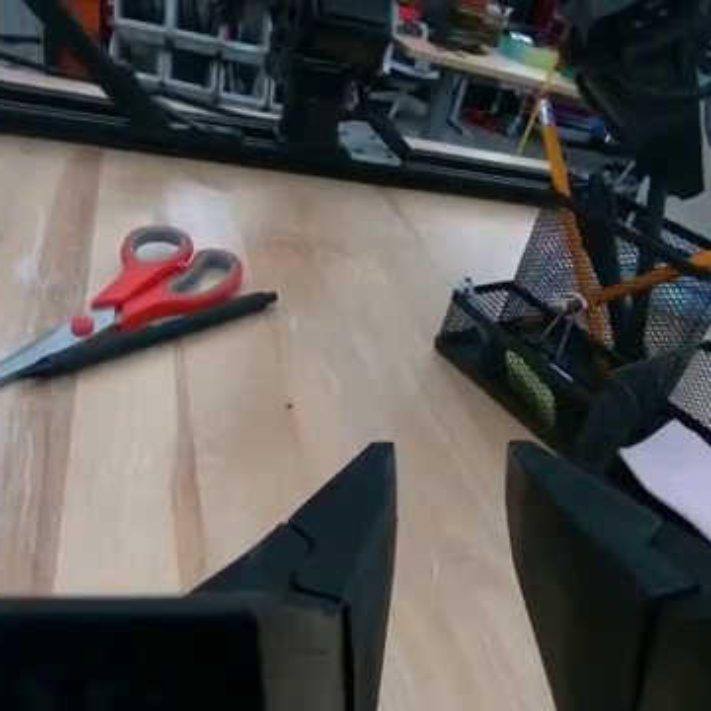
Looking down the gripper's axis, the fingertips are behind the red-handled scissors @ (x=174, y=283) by 24.6 cm.
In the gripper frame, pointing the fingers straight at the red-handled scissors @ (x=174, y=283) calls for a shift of 12.7 cm left and 2.8 cm down.
